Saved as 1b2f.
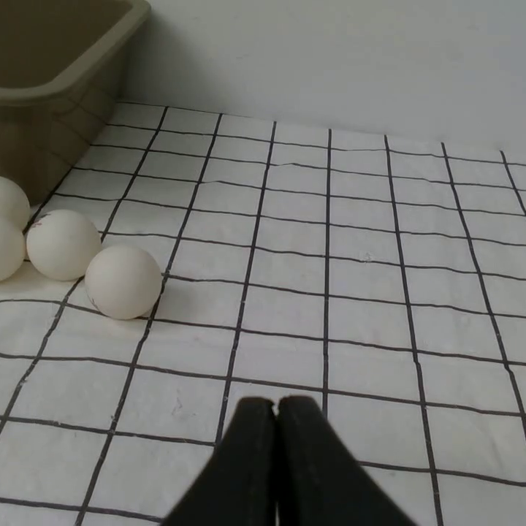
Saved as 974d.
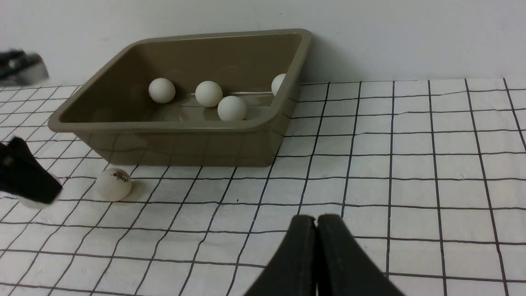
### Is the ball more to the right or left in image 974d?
left

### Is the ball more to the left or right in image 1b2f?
left

